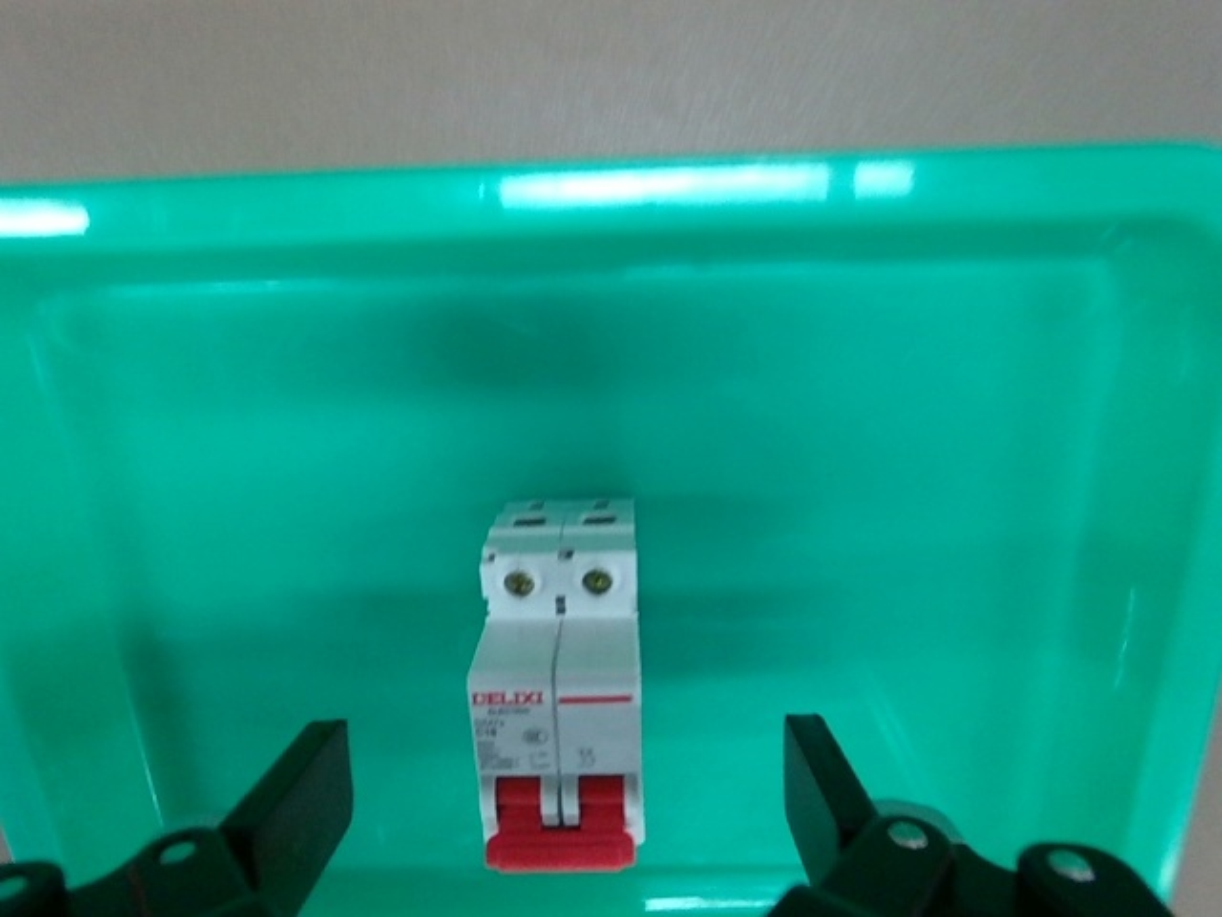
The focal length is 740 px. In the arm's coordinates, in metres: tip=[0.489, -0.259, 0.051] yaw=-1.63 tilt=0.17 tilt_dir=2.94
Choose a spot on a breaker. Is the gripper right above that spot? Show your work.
Breaker: at (554, 682)
Spot straight below the gripper: (567, 730)
Offset right in the image ≈ -0.001 m
Offset up in the image ≈ 0.018 m
Image right, in the arm's axes = (cos(yaw), sin(yaw)) = (cos(-1.63), sin(-1.63)) = (-0.059, -0.998)
Image up, in the arm's axes = (-sin(yaw), cos(yaw)) = (0.998, -0.059)
Move = offset right · image right + offset up · image up = -0.001 · (-0.059, -0.998) + 0.018 · (0.998, -0.059) = (0.018, 0.000) m
Target = tip + move = (0.489, -0.259) + (0.018, 0.000) = (0.507, -0.259) m
Length of the move = √(0.018² + 0.000²) = 0.018 m
Lined up (within 0.02 m)? 0.018 < 0.02, so yes
